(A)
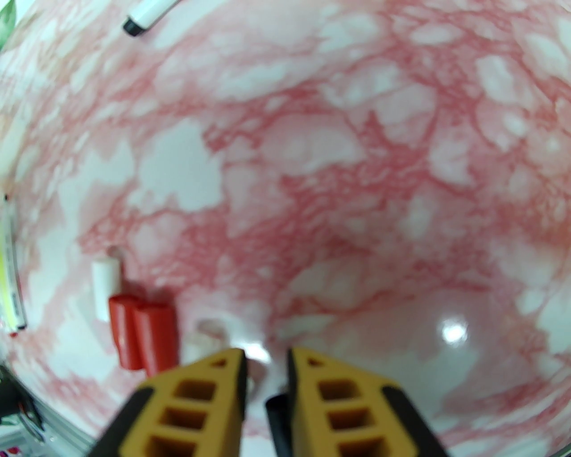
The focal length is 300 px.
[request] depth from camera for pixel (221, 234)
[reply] 11.6 centimetres
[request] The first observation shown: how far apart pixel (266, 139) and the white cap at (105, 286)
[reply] 10.2 centimetres
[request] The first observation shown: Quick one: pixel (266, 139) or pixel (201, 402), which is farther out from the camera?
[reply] pixel (266, 139)
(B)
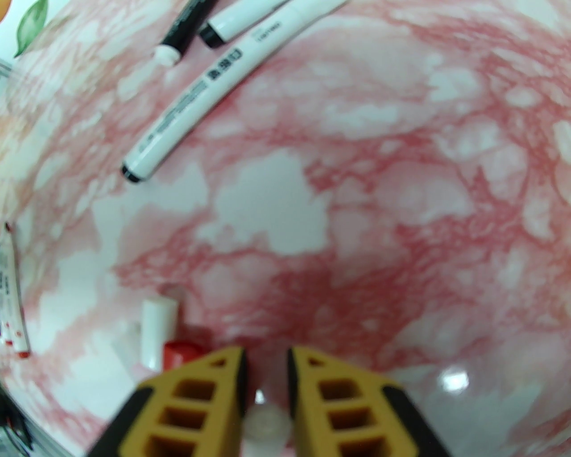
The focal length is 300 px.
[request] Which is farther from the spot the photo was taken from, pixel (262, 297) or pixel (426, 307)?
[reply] pixel (262, 297)
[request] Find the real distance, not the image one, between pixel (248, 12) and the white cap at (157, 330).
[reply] 15.4 centimetres
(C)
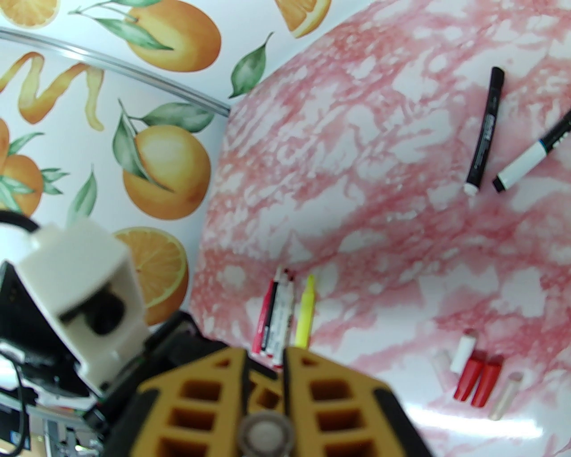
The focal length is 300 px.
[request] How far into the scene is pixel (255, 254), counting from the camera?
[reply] 51.0 centimetres
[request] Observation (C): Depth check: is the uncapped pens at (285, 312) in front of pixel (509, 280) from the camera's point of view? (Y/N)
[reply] N
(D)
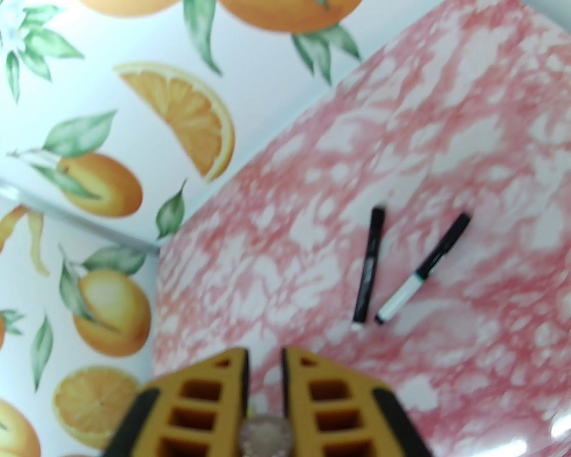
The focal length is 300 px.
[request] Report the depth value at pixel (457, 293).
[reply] 23.4 centimetres
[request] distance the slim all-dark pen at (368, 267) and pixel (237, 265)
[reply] 28.2 centimetres
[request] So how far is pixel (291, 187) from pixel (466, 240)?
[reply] 30.4 centimetres
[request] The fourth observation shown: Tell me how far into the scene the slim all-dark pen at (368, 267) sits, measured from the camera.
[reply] 31.4 centimetres
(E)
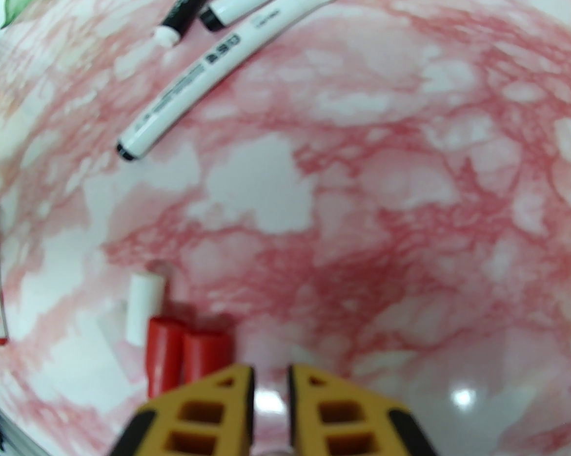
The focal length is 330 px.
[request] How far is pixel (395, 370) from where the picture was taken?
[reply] 10.3 centimetres
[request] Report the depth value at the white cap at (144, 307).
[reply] 12.3 centimetres
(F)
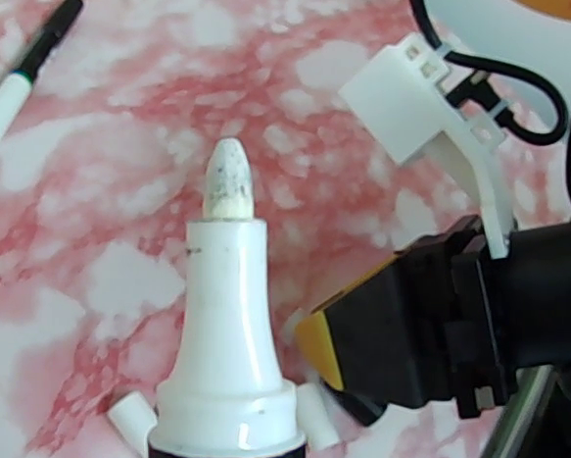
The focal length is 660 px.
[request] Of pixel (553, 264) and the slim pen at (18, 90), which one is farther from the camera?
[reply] the slim pen at (18, 90)
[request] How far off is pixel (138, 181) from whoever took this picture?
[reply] 33.3 centimetres
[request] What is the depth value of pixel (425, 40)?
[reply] 26.2 centimetres
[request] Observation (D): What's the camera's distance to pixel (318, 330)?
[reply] 35.1 centimetres
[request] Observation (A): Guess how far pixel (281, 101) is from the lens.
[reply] 10.7 centimetres
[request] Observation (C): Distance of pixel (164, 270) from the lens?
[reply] 76.6 centimetres
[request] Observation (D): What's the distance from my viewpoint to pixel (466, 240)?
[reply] 24.5 centimetres
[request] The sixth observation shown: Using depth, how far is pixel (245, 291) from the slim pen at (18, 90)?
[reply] 29.2 centimetres
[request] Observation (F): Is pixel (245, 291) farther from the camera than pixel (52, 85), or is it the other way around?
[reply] pixel (52, 85)
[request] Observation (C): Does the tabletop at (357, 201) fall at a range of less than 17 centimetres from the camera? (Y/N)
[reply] N
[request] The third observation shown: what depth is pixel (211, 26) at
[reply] 57.8 centimetres
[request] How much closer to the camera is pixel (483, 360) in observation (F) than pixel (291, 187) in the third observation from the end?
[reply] 26.6 centimetres
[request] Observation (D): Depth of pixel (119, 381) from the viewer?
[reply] 66.7 centimetres
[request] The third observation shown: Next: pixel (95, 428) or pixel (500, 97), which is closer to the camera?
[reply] pixel (95, 428)
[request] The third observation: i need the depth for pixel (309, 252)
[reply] 39.8 centimetres
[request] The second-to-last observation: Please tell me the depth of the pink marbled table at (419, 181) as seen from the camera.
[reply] 10.9 centimetres
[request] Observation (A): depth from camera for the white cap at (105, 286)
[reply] 12.7 centimetres
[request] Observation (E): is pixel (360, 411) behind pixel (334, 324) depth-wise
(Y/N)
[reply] N
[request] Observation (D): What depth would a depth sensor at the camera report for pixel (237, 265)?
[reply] 53.8 centimetres
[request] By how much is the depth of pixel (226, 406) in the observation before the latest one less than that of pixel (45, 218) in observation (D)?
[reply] 66.5 centimetres
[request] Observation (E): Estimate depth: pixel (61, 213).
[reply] 16.9 centimetres
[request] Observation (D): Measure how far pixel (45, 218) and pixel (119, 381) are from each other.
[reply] 54.4 centimetres
